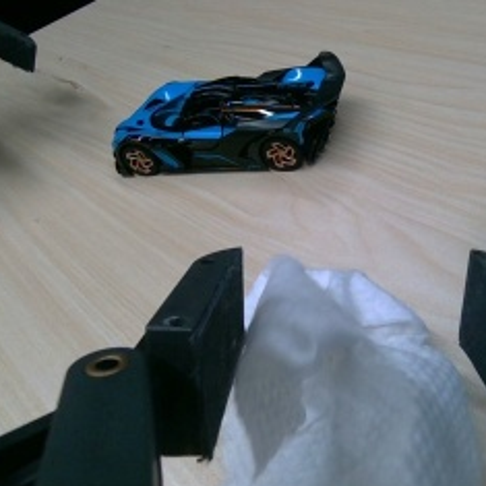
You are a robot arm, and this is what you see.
Suppose the wipe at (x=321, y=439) and the car were aligned directly in front of the lens, one behind the other. Which would hide the other, the car or the wipe?
[a] the wipe
[b] the car
a
Moving your eyes downward from the top of the picture, which do you hit first: the car or the wipe?
[a] the car
[b] the wipe
a
Reading the picture downward from its upper edge, which comes last, the wipe or the car?
[a] the car
[b] the wipe
b
To look directly at the wipe, should a person facing the camera head-on turn right or left?
[a] left
[b] right
a
Which way, right or left in the image, would the wipe be shoved if the car were pushed straight into it?
[a] right
[b] left
a
